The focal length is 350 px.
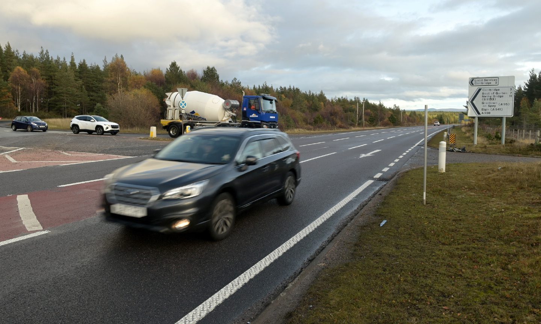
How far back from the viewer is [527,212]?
6152 mm

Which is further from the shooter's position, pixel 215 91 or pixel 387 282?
pixel 215 91

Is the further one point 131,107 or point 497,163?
point 131,107

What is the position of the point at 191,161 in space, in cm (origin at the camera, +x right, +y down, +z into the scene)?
(-123, -1, 548)

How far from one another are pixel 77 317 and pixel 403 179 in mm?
8983

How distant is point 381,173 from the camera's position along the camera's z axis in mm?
11852

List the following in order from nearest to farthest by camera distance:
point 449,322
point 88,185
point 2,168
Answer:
point 449,322 → point 88,185 → point 2,168

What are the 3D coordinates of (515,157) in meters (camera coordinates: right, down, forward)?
(12.44, -0.24, 17.86)

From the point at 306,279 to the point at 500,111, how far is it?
2482 centimetres

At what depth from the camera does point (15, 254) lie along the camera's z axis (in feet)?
14.3

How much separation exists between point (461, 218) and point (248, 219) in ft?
11.8

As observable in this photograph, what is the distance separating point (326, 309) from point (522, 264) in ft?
8.09

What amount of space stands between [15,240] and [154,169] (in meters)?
2.09

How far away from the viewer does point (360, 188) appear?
9.12 m

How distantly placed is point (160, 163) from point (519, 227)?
558 centimetres

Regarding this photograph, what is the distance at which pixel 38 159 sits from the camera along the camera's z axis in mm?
13805

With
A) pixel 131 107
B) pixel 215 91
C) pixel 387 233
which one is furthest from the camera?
pixel 215 91

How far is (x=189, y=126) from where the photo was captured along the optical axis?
25.6 meters

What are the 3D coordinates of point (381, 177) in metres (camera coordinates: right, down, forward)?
(3.46, 0.49, 11.00)

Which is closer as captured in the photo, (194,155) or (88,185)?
(194,155)

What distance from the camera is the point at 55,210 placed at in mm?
6434

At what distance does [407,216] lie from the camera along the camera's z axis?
6.09 metres

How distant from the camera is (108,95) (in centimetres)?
5719
